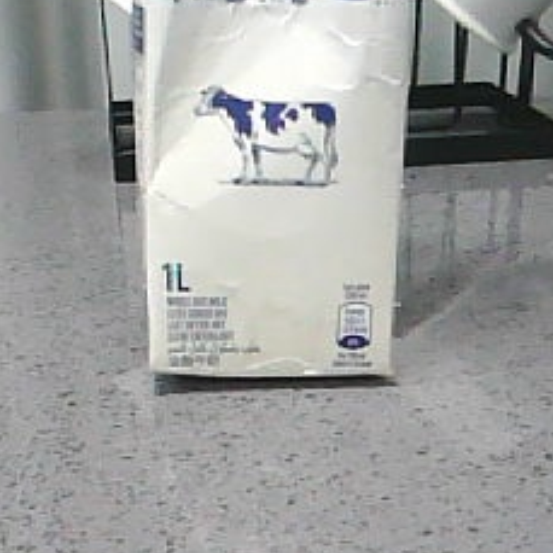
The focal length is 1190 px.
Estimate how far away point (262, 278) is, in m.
0.343
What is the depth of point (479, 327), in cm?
40.7
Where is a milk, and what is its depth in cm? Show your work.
Position in the image: (271, 18)
Opposite edges: (138, 134), (402, 134)
Apparent size = 402 - 138 = 264 px
Real size ≈ 7.2 cm
Distance from the camera = focal length * real size / apparent size = 1190 * 7.2 / 264 = 32.5 cm
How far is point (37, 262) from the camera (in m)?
0.480
